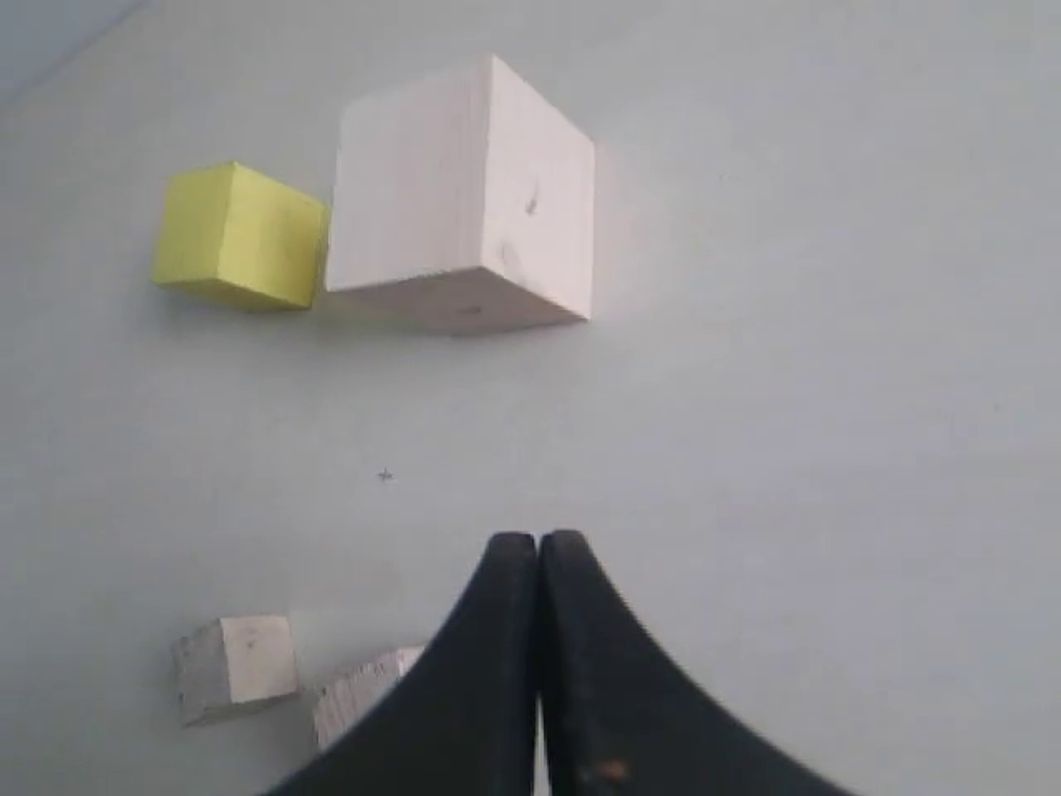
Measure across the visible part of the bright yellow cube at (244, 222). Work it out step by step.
Actual size ≈ 7.7 cm
Edge pixels: (227, 304), (255, 172)
Size in pixels = √((255 − 227)² + (304 − 172)²) = 135 px
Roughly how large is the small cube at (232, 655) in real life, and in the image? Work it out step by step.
Actual size ≈ 4.8 cm
Edge pixels: (226, 617), (243, 714)
Size in pixels = √((243 − 226)² + (714 − 617)²) = 98 px
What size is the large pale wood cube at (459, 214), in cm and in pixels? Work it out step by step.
Actual size ≈ 11.8 cm
Edge pixels: (457, 334), (462, 65)
Size in pixels = √((462 − 457)² + (334 − 65)²) = 269 px
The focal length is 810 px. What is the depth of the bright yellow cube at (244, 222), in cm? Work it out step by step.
Distance = focal length × actual size ÷ size in pixels = 810 × 7.7 ÷ 135 = 46.2 cm
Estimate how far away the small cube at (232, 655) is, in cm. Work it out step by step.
Distance = focal length × actual size ÷ size in pixels = 810 × 4.8 ÷ 98 = 39.7 cm
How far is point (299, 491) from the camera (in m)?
0.44
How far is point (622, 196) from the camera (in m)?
0.36
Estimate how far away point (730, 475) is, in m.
0.31
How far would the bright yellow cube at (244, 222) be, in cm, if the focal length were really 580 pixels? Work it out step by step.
Distance = focal length × actual size ÷ size in pixels = 580 × 7.7 ÷ 135 = 33.1 cm
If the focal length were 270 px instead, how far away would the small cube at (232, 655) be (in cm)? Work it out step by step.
Distance = focal length × actual size ÷ size in pixels = 270 × 4.8 ÷ 98 = 13.2 cm
